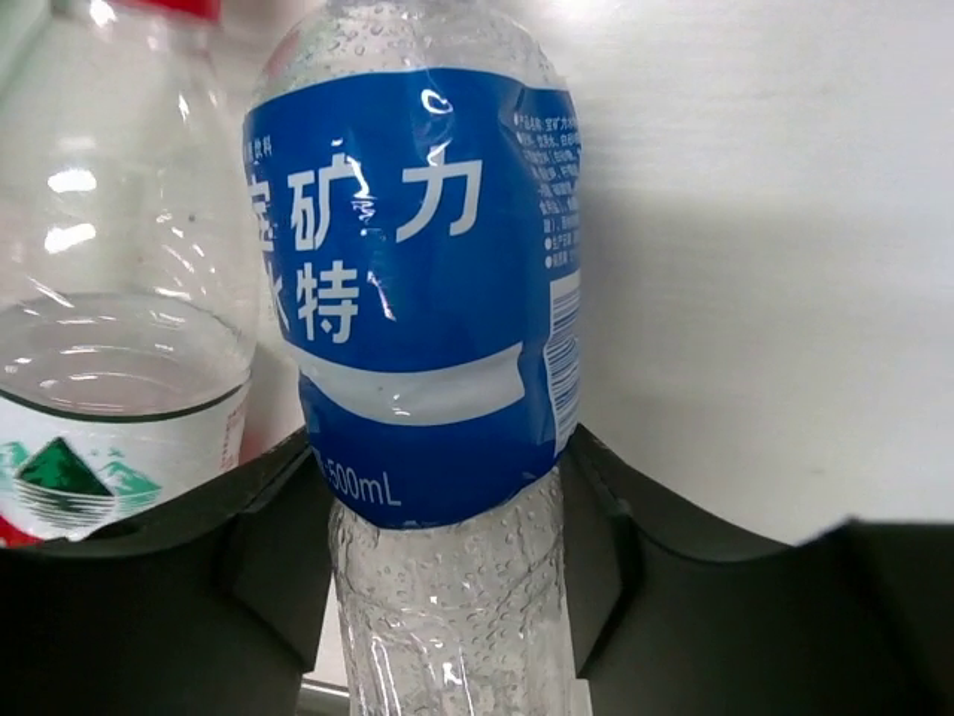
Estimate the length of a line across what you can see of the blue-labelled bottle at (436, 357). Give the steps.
Actual size ≈ 5.2 cm
Edge pixels: (295, 358), (577, 357)
Apparent size = √((577 - 295)² + (358 - 357)²) = 282 px
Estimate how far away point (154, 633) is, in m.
0.064
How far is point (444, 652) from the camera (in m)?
0.115
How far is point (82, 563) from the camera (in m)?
0.053
